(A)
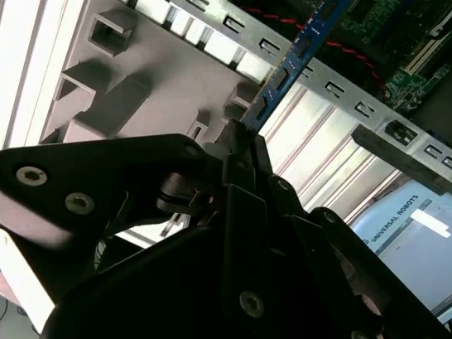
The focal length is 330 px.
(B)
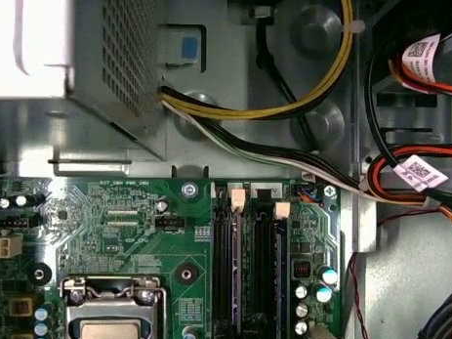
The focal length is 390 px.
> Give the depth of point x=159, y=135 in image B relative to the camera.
Approximately 18 cm.
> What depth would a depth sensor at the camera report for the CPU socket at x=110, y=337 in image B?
Approximately 19 cm.
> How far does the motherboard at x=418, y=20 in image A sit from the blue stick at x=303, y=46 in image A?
Approximately 18 cm.
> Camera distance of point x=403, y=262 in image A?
Approximately 44 cm.
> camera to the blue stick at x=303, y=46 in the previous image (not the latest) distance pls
Approximately 14 cm.
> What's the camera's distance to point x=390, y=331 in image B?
Approximately 22 cm.
